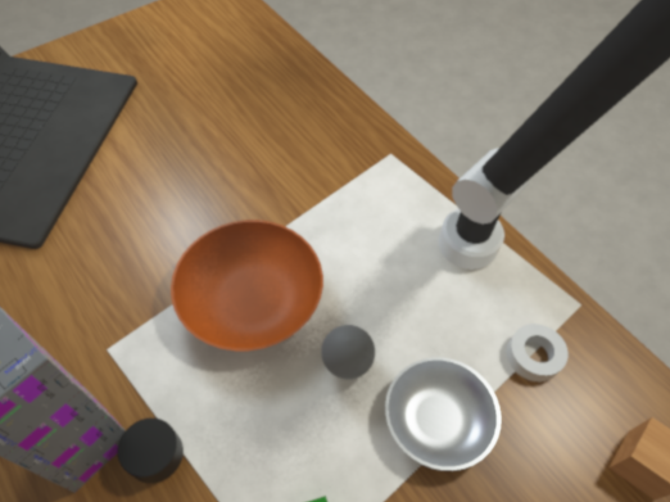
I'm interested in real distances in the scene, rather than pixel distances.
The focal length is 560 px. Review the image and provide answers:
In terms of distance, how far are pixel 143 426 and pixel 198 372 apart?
0.084 meters

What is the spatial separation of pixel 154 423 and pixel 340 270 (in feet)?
0.882

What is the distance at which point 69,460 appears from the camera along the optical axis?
48.6 cm

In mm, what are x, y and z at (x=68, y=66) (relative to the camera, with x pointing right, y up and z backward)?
(-401, 278, -851)

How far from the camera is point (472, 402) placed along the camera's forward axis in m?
0.574

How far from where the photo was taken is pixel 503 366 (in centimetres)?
60.6

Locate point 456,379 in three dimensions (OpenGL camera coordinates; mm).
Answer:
(128, -135, -584)

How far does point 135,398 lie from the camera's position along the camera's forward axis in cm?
58.0

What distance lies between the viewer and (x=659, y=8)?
0.363 m

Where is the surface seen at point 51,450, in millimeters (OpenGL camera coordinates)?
(-234, -165, -454)

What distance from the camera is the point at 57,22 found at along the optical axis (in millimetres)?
2072

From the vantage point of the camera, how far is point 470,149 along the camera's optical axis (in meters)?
1.755

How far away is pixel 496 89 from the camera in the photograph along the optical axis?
1911 millimetres

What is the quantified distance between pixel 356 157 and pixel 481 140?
3.655 ft

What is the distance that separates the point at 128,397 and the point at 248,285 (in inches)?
6.95

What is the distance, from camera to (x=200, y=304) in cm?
63.0
